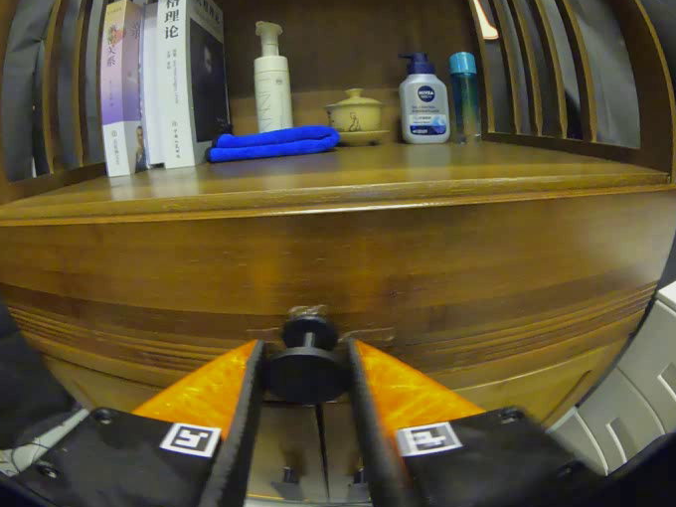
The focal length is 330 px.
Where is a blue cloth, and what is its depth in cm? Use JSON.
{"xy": [308, 139], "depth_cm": 32.7}
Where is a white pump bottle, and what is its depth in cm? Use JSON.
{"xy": [268, 65], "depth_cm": 35.2}
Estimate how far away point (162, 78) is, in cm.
28.5
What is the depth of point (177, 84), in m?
0.29
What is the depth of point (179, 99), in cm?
29.5
